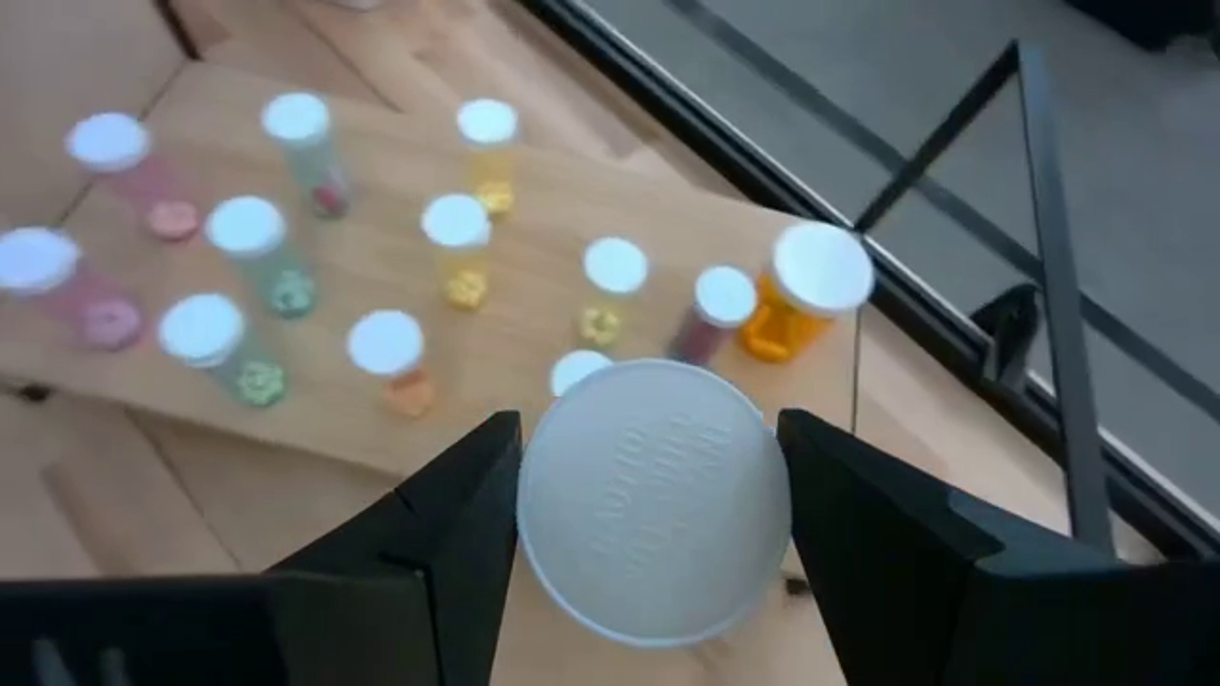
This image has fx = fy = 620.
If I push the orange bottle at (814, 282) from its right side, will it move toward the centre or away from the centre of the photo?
toward the centre
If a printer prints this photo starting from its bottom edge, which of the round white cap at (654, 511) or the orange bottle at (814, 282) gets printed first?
the round white cap
